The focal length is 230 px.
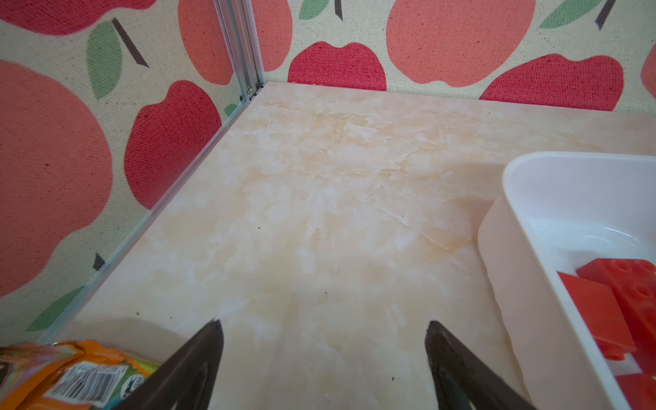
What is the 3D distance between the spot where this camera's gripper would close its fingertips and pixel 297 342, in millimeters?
76

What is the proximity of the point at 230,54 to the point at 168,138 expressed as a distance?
191 millimetres

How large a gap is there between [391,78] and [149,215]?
1.361 feet

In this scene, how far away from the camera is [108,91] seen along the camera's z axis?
0.231 metres

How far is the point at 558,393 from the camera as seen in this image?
0.352 ft

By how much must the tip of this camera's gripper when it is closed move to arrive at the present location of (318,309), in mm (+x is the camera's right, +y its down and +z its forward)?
(-3, 24, 75)

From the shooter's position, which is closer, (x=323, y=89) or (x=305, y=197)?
(x=305, y=197)

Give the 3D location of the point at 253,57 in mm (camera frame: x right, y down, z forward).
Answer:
(-127, -244, 419)

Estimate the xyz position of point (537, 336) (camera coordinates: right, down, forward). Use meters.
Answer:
(0.112, 0.066, 0.120)

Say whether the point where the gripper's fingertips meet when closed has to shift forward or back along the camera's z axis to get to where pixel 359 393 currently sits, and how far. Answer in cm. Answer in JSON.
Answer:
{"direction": "forward", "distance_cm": 4.5}

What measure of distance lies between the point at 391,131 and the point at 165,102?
0.296 m

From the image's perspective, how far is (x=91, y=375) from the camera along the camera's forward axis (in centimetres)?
13.1

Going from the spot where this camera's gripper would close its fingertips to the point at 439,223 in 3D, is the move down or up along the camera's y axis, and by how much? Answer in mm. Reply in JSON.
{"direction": "up", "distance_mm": 31}

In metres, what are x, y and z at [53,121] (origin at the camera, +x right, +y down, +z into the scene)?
(-0.230, -0.063, 0.194)

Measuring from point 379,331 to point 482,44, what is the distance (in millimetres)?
396

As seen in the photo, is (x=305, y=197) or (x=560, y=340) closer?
(x=560, y=340)

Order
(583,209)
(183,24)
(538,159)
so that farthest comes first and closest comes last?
(183,24) > (583,209) > (538,159)

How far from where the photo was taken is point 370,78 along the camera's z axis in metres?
0.404

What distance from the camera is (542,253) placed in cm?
11.9

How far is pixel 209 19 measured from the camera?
13.69 inches

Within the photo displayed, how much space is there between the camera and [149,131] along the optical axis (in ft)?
0.917

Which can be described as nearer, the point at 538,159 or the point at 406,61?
the point at 538,159

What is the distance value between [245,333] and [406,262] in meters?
0.132

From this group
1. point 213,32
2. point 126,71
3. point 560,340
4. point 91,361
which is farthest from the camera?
point 213,32

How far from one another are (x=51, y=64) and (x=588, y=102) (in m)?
0.658

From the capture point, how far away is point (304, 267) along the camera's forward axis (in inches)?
7.48

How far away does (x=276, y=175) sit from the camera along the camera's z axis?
0.852ft
